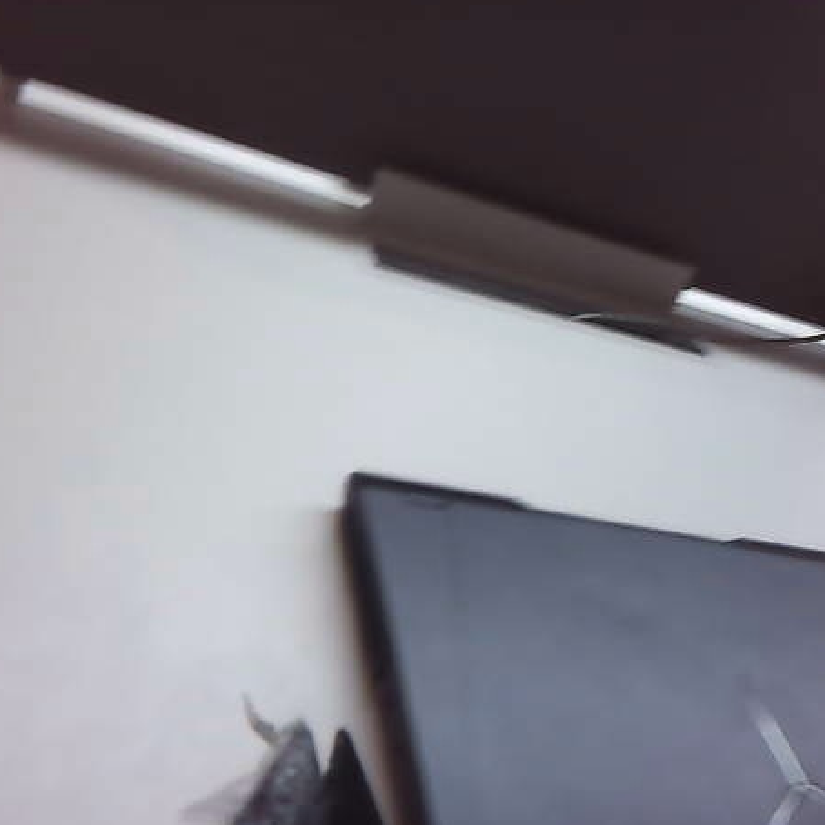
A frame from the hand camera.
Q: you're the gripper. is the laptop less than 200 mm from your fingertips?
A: no
